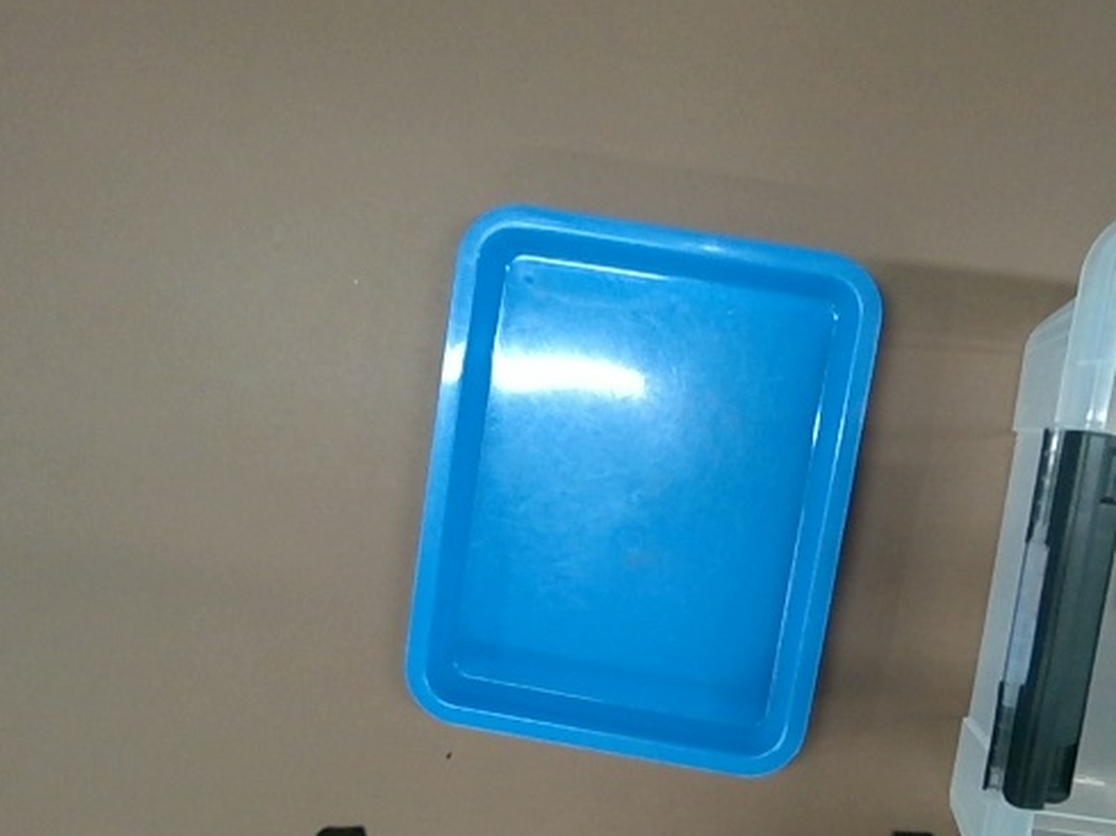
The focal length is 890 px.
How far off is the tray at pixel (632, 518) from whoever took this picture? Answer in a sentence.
It's about 0.58 metres away.
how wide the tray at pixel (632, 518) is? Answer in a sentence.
It's about 0.26 metres across.
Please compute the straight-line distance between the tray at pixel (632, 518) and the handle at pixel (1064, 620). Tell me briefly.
0.28 metres
